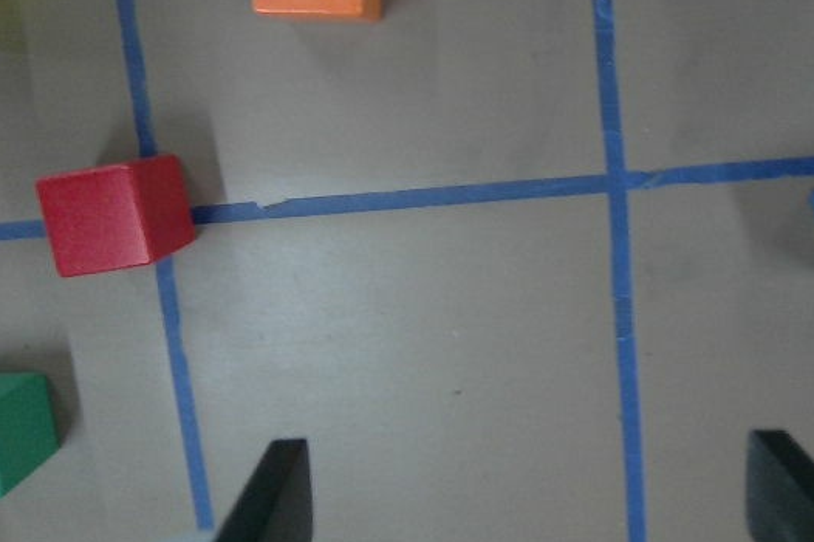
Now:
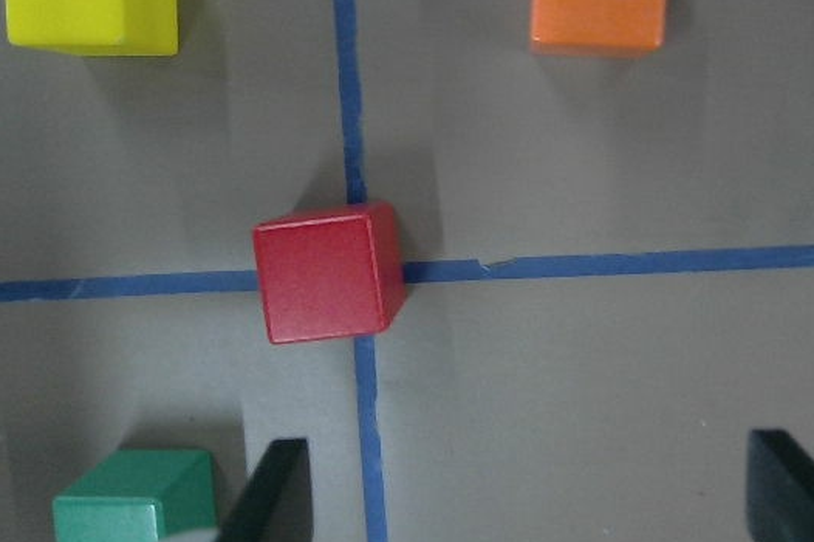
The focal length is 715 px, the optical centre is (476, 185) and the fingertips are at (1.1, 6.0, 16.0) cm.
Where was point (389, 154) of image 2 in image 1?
[172, 113]
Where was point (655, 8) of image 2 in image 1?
out of view
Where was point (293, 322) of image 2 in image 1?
[77, 259]
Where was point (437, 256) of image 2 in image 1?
[221, 200]
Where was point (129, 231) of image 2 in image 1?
out of view
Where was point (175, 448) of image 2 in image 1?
[15, 372]
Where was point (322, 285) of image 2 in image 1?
[97, 227]
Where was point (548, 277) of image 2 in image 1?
[316, 215]
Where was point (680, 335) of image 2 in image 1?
[431, 259]
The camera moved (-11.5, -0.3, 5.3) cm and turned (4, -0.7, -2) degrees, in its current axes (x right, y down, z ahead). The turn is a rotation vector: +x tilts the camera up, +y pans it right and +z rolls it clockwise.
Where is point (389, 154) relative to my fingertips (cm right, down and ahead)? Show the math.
Match in image 1: (172, 113)
Lens distortion: small
Without the rotation = (172, 113) rotated by (-4, 0.7, 2) degrees = (186, 153)
Shift in x = 186 - 389 = -203 px
Pixels from centre = 186 - 476 = -290 px
Depth = (focal length * move right - pixels from centre * move ahead) / shift = (715 * (-11.5) - (-290) * 5.3) / (-203) = (-8222.5 - (-1537)) / (-203) = -6685.5 / (-203) = 32.9 cm
Right of the camera = (x - centre x) * depth / focal length = (389 - 476) * 32.9 / 715 = -4.0 cm
Down from the camera = (y - centre y) * depth / focal length = (154 - 185) * 32.9 / 715 = -1.4 cm
From the fingertips = (right, down, depth) - fingertips = (-4.0, -1.4, 32.9) - (1.1, 6.0, 16.0) = (-5.1, -7.4, 16.9) cm
Between the fingers? no
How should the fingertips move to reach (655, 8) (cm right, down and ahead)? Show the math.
Match in image 1: out of view, so can't triangulate
Depth ≈ 26.8 cm
Right of the camera = (x - centre x) * depth / focal length = (655 - 476) * 26.8 / 715 = 6.7 cm
Down from the camera = (y - centre y) * depth / focal length = (8 - 185) * 26.8 / 715 = -6.6 cm
From the fingertips = (right, down, depth) - fingertips = (6.7, -6.6, 26.8) - (1.1, 6.0, 16.0) = (5.6, -12.6, 10.8) cm
Between the fingers? no
